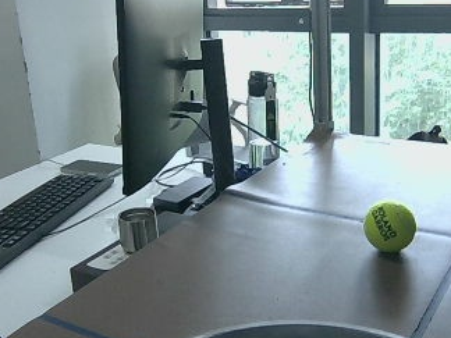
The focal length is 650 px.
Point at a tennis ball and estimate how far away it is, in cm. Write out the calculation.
Pixel: (389, 226)
Edge pixels: (371, 207), (407, 243)
Apparent span = sqrt((407 - 371)^2 + (243 - 207)^2) = 51 px
Real span: about 6.5 cm
Distance from the camera = focal length * real span / apparent span = 650 * 6.5 / 51 = 82.8 cm
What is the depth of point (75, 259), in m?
1.122
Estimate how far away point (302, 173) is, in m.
1.180
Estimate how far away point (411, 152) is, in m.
1.258
